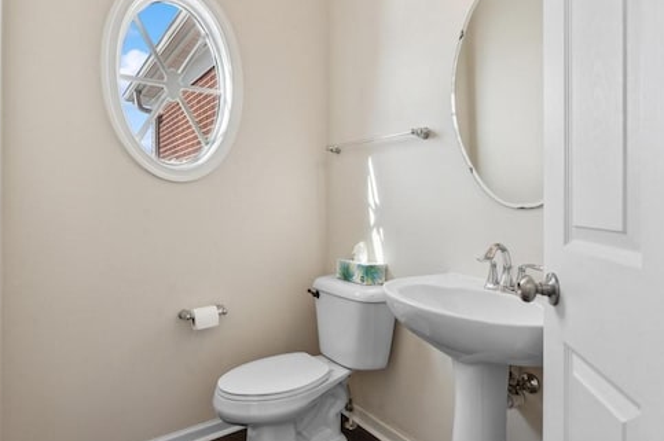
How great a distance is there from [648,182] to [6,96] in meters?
1.91

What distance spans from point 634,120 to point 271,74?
6.05 ft

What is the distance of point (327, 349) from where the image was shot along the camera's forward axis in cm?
201

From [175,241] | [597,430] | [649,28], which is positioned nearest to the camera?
[649,28]

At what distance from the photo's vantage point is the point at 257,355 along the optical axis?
215cm

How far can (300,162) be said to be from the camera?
227 cm

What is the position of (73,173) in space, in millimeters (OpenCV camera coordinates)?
(-1017, -186, 1675)

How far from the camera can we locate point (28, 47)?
157cm

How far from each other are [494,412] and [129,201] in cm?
157

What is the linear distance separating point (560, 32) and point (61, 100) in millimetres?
1709

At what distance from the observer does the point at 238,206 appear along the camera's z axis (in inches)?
81.7

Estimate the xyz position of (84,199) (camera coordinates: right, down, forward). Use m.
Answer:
(-0.99, -0.08, 1.70)

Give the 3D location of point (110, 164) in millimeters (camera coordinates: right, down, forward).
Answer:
(-913, -234, 1754)

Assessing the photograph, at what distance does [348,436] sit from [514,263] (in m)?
1.21

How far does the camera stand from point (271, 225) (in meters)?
2.18

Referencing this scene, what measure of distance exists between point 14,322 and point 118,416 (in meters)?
0.57

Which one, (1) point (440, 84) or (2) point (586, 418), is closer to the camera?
(2) point (586, 418)

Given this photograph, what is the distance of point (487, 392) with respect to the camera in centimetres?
129

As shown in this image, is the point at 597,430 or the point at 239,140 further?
the point at 239,140

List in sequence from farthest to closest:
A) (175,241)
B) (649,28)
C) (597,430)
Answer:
(175,241) → (597,430) → (649,28)

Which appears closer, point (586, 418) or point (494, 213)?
point (586, 418)

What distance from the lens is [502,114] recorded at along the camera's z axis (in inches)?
57.6

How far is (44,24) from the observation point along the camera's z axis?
159 centimetres
